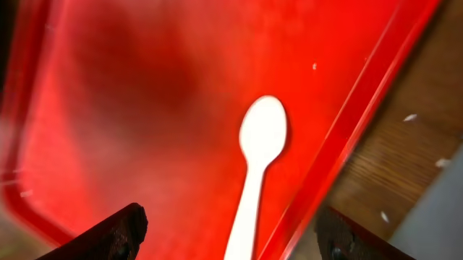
What is the distance between the camera and the spoon at (262, 131), in centimeters? Spell it out.
=> seventeen centimetres
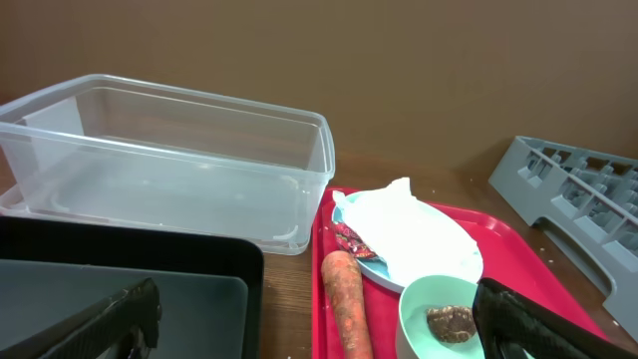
What is the distance between the camera and the black tray at (90, 249), in centimeters? Spell it out.
=> twenty-eight centimetres
